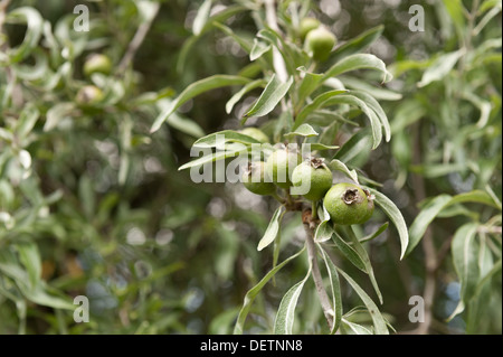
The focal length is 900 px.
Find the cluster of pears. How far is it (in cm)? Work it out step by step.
Location: (318, 186)
Edges: (250, 162), (372, 209)
Apparent span = sqrt((372 - 250)^2 + (209 - 162)^2) = 131 px
Physical span ≈ 6.1 cm
Depth = focal length * physical span / apparent span = 900 * 6.1 / 131 = 41.9 cm
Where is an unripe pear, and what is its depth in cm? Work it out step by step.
Location: (349, 204)
Edges: (324, 198), (372, 209)
Apparent span = sqrt((372 - 324)^2 + (209 - 198)^2) = 49 px
Physical span ≈ 2.3 cm
Depth = focal length * physical span / apparent span = 900 * 2.3 / 49 = 42.2 cm
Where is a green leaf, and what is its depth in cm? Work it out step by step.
Location: (196, 92)
Edges: (150, 130), (244, 77)
Apparent span = sqrt((244 - 150)^2 + (130 - 77)^2) = 108 px
Physical span ≈ 5.9 cm
Depth = focal length * physical span / apparent span = 900 * 5.9 / 108 = 49.2 cm
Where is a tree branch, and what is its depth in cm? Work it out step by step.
Location: (316, 269)
Edges: (304, 210), (331, 329)
Apparent span = sqrt((331 - 304)^2 + (329 - 210)^2) = 122 px
Physical span ≈ 5.7 cm
Depth = focal length * physical span / apparent span = 900 * 5.7 / 122 = 42.0 cm
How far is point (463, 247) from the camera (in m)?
0.532
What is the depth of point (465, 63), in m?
0.612
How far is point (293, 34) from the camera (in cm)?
55.0
